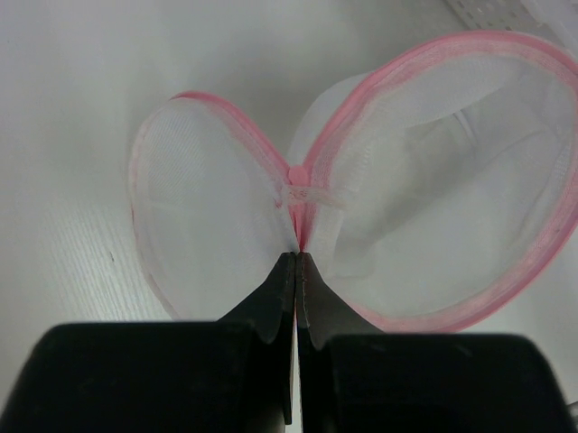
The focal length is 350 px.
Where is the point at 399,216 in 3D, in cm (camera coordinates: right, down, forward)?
(8.8, 0.0, 29.2)

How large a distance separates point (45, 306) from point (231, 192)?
0.529 ft

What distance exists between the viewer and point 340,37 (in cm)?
26.0

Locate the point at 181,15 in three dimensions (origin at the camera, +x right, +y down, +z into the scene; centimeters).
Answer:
(-7.8, -14.0, 24.2)

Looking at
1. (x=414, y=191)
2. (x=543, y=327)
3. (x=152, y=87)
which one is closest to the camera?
(x=152, y=87)

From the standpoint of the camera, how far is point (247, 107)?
0.258 metres

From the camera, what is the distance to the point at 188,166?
0.255 meters

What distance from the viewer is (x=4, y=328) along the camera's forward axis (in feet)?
0.835

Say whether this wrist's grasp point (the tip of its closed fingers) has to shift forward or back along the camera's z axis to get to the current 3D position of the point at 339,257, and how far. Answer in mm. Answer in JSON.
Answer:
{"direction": "forward", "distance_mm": 138}

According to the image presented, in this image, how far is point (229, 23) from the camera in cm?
24.7

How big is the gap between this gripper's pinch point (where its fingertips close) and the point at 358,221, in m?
0.146

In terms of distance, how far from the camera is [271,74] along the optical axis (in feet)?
0.843

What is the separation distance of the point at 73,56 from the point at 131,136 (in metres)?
0.063

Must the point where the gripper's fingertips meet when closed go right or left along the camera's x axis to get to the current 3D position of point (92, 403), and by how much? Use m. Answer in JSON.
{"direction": "left", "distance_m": 0.018}

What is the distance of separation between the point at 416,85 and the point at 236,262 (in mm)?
175

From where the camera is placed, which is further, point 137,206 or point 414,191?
point 414,191

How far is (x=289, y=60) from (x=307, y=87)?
0.023 meters

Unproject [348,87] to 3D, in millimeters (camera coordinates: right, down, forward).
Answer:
(41, -96, 262)

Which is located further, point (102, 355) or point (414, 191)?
point (414, 191)

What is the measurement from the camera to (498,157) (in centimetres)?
28.2

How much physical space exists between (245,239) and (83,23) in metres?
0.183

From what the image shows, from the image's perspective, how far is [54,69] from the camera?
235mm

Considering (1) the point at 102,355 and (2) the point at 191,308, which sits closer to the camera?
(1) the point at 102,355

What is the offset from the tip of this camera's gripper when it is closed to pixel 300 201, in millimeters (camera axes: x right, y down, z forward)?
(2, -26, 5)

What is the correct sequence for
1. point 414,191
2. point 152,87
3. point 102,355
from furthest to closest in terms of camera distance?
point 414,191 > point 152,87 > point 102,355

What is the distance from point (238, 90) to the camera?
0.255m
